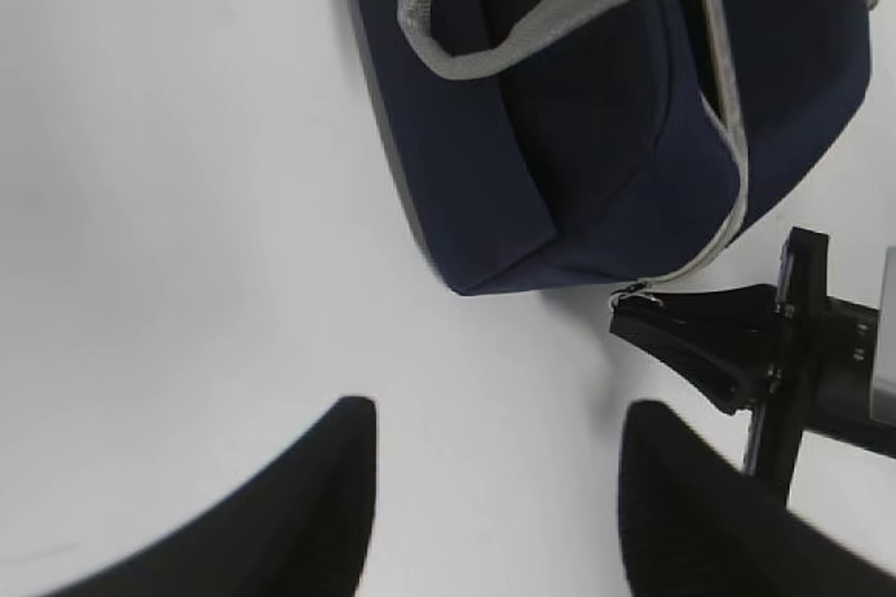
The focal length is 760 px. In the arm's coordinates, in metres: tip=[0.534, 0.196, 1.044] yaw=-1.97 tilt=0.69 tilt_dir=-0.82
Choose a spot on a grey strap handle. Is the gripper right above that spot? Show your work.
Grey strap handle: at (566, 14)
Spot straight below the gripper: (320, 478)
Offset right in the image ≈ 0.055 m
Offset up in the image ≈ 0.157 m
Image right, in the arm's axes = (cos(yaw), sin(yaw)) = (cos(-1.97), sin(-1.97)) = (-0.389, -0.921)
Image up, in the arm's axes = (-sin(yaw), cos(yaw)) = (0.921, -0.389)
Move = offset right × image right + offset up × image up = 0.055 × (-0.389, -0.921) + 0.157 × (0.921, -0.389) = (0.123, -0.112) m
Goal = tip + move = (0.534, 0.196) + (0.123, -0.112) = (0.657, 0.084) m
Distance to move = √(0.123² + (-0.112)²) = 0.166 m
Lined up (within 0.02 m)? 0.166 ≥ 0.02, so no
